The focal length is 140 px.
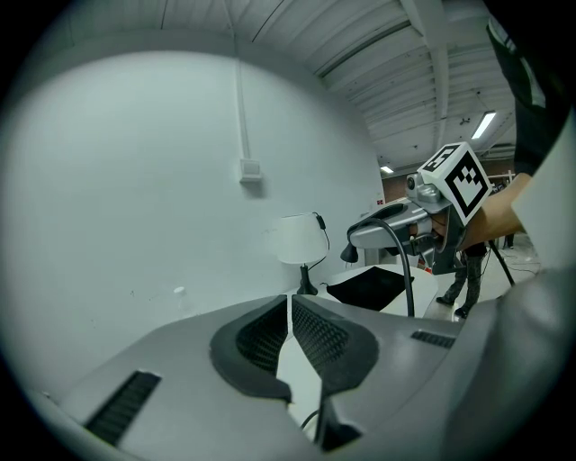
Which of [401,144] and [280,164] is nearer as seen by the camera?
[280,164]

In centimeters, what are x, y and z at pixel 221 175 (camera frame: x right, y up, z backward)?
(-26.2, 21.9, -48.1)

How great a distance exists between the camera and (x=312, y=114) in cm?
82.4

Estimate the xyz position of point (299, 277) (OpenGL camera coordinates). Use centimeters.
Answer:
(5.7, -25.2, -70.2)

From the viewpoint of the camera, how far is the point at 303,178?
738 millimetres

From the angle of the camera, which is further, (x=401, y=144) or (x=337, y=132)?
(x=401, y=144)

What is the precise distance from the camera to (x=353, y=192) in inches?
42.79

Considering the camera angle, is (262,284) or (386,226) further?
(262,284)

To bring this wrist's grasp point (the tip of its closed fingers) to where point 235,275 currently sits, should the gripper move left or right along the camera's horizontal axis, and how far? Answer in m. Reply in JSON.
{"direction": "left", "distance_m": 0.220}

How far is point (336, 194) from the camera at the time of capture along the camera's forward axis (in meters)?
0.93

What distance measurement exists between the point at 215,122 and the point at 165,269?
2.004ft

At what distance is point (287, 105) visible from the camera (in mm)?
683

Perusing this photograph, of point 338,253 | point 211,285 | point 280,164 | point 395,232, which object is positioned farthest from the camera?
point 338,253

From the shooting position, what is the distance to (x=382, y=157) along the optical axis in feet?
11.10

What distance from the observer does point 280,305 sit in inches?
3.76

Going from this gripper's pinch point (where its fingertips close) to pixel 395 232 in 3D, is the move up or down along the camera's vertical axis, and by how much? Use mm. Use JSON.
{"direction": "up", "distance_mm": 51}

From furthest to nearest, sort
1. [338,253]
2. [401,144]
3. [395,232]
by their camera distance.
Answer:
[401,144] → [338,253] → [395,232]

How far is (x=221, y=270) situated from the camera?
18.77 inches

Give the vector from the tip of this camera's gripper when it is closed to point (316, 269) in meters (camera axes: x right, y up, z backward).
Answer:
(0.157, -0.179, -0.670)

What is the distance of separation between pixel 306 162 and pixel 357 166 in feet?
2.51

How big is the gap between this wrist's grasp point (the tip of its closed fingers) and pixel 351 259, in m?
0.12

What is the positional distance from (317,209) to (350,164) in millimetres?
687

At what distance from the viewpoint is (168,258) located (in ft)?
1.20

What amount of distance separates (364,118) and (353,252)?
276.3 centimetres

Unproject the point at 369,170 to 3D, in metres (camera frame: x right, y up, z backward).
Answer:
(0.959, 0.713, -1.396)

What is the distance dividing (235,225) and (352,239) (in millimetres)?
451

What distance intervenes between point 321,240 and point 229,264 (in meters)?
0.37
